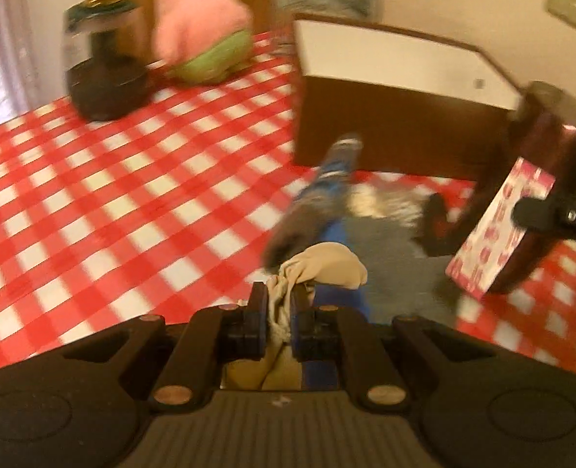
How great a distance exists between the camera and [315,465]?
0.153 ft

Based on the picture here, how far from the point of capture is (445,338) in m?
0.084

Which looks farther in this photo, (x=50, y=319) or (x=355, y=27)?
(x=355, y=27)

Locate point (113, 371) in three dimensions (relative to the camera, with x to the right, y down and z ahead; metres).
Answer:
(-0.036, 0.029, 0.066)

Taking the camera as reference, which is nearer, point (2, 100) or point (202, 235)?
point (202, 235)

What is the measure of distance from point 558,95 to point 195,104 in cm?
45.8

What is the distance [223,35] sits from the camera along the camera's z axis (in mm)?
469

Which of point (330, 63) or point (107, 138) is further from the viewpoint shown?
point (330, 63)

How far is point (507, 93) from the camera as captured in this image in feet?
1.521

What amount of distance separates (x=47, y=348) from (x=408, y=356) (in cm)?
28.2

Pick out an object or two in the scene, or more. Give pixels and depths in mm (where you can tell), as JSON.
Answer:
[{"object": "red checked tablecloth", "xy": [71, 196], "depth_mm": 352}, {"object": "dark metal canister", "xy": [573, 147], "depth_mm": 208}, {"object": "beige soft cloth", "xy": [323, 270]}, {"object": "dark jar", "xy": [105, 64], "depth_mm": 413}, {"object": "pink plush toy", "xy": [198, 15], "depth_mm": 441}, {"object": "brown box", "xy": [388, 88], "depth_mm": 347}]

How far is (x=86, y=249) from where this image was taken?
0.312 metres

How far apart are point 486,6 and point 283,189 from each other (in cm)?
50.3

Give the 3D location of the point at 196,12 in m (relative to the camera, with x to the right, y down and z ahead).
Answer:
(-0.131, -0.313, 0.440)

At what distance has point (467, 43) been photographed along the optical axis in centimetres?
52.3

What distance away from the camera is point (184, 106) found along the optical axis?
0.485 m

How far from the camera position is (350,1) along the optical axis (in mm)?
580

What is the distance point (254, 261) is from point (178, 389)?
0.892ft
